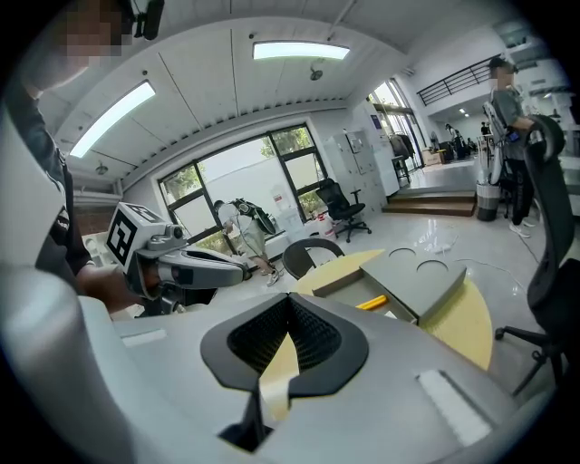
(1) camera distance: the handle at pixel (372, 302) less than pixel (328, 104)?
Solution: Yes
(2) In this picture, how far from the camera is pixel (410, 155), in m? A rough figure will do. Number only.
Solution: 3.1
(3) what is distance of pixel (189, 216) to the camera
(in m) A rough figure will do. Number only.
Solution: 2.5
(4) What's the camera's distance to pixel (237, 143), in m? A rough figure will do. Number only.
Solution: 2.5
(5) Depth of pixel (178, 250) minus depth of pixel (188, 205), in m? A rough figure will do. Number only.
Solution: -2.3
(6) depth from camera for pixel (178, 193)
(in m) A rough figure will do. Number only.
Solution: 2.3
